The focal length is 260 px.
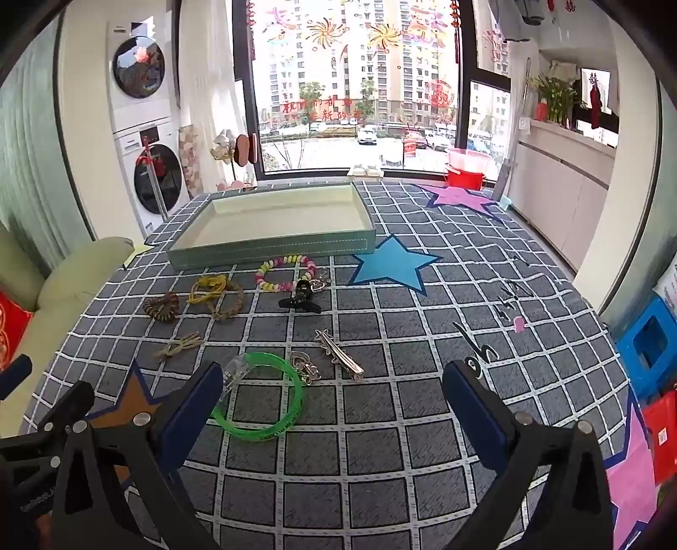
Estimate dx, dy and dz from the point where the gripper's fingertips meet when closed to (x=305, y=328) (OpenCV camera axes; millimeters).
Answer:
(-26, 1, 116)

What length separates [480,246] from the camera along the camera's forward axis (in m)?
0.348

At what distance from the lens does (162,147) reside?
131.9 centimetres

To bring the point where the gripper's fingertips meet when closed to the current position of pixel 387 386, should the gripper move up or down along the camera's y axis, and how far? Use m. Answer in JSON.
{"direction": "down", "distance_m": 0.041}

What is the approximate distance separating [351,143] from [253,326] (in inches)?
83.27

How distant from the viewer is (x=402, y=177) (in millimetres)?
2001

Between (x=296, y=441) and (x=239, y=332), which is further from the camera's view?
(x=239, y=332)

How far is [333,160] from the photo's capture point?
2.042 m

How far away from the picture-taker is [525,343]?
20.8 centimetres

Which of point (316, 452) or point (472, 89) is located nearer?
point (316, 452)

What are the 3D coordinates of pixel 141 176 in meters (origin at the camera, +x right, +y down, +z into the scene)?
(-1.173, -0.693, 1.171)

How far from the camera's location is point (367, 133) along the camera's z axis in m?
1.862

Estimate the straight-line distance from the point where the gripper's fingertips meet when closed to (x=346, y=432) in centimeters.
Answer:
7.6

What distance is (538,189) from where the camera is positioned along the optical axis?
1356 mm

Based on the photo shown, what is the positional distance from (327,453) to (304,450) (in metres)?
0.016

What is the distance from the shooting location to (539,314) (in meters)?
0.233

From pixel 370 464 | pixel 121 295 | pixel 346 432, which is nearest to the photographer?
pixel 370 464

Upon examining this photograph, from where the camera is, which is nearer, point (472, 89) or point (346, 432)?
point (346, 432)

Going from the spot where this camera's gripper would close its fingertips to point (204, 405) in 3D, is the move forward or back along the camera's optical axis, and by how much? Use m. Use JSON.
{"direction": "back", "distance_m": 0.046}

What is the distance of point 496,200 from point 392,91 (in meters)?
1.240

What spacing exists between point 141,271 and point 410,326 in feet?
1.312

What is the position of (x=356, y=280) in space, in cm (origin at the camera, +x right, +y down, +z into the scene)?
(2.8, -0.9, 29.8)

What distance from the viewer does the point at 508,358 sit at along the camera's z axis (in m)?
0.199

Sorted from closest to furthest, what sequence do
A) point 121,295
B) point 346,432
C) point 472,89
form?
point 346,432, point 121,295, point 472,89

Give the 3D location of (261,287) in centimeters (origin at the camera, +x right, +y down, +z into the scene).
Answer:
(-7.9, -0.2, 28.9)

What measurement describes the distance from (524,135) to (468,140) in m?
0.523

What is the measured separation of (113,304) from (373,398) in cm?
37.0
